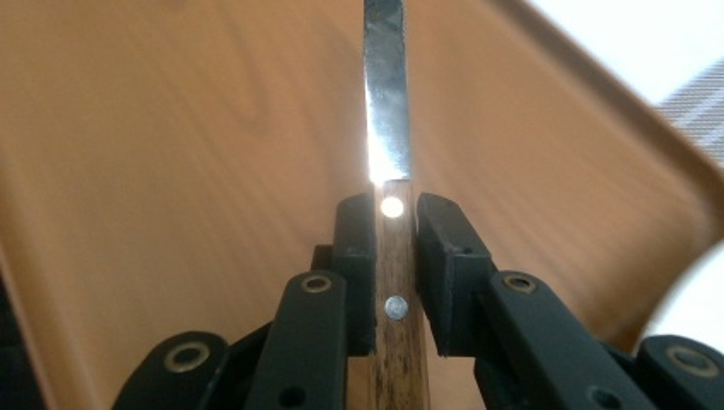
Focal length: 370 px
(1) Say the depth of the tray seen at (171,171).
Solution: 0.177 m
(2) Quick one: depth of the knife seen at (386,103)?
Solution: 0.099 m
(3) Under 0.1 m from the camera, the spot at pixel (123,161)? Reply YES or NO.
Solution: NO
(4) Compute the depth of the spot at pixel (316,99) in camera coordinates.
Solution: 0.185 m
